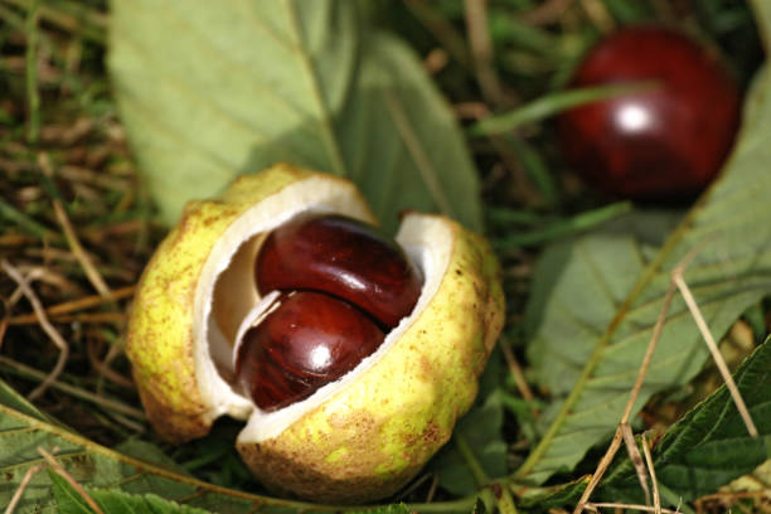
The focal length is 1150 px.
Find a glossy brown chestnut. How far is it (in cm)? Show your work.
Location: (651, 120)
Opposite edges: (600, 189), (702, 48)
Size in the image = √((702 - 600)² + (189 - 48)²) = 174 px
True size ≈ 3.7 cm
Depth = focal length · true size / size in the image = 1150 · 3.7 / 174 = 24.5 cm
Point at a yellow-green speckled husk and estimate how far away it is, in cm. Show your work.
Location: (394, 396)
Opposite edges: (304, 494), (498, 265)
Size in the image = √((498 - 304)² + (494 - 265)²) = 300 px
True size ≈ 4.5 cm
Depth = focal length · true size / size in the image = 1150 · 4.5 / 300 = 17.2 cm
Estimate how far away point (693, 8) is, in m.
0.283
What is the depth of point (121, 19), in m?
0.222
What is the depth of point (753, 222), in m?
0.217
